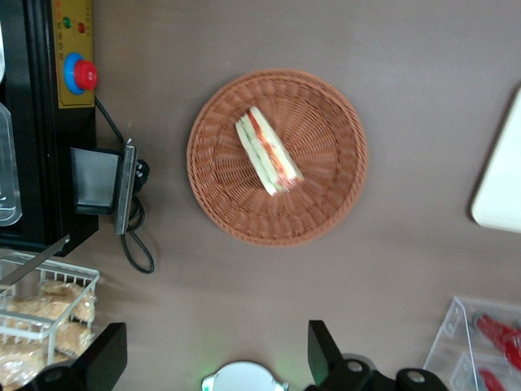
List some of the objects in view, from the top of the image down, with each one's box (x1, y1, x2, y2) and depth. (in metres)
1. round wicker basket: [187, 69, 367, 246], 0.541 m
2. clear plastic container: [0, 103, 22, 226], 0.471 m
3. wrapped sandwich: [235, 107, 304, 196], 0.463 m
4. white wire basket: [0, 253, 99, 365], 0.555 m
5. packaged bread: [40, 280, 96, 322], 0.632 m
6. clear plastic container: [423, 297, 521, 391], 0.695 m
7. packaged bread: [7, 297, 70, 329], 0.612 m
8. packaged bread: [55, 322, 94, 358], 0.632 m

